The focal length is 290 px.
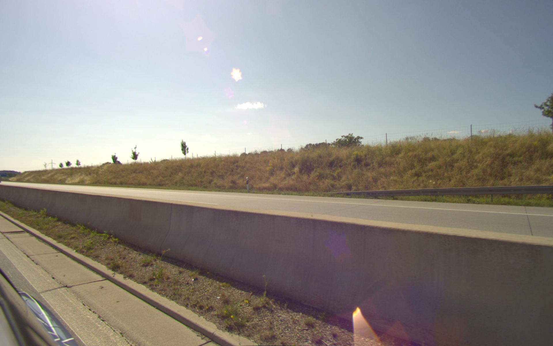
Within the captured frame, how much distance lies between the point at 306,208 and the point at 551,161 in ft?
44.5

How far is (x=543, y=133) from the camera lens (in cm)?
1635

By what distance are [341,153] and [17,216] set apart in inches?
807

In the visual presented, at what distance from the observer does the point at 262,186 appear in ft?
80.0

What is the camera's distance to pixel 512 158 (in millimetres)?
15747

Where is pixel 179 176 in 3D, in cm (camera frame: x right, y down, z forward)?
(-1152, 53, 3587)

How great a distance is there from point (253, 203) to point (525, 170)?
14.2 meters

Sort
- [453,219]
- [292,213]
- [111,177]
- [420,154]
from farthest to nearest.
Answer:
[111,177] → [420,154] → [292,213] → [453,219]

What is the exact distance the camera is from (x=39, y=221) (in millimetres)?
9023

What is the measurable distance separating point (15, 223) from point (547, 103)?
31.7m

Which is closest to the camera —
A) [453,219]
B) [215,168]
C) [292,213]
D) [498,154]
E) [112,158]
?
[453,219]

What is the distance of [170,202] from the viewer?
13.5m

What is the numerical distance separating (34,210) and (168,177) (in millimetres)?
26172

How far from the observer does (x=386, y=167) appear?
19914mm

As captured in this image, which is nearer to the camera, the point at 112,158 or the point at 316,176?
the point at 316,176

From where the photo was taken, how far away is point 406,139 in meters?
21.6

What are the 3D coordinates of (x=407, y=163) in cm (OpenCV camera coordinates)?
(900, -56, 1918)

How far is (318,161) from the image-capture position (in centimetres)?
2459

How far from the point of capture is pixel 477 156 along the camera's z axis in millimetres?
16949

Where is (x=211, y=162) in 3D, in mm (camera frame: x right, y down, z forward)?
(-7334, -1108, 34940)

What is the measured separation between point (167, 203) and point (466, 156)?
56.4ft

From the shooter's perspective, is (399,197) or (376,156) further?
(376,156)
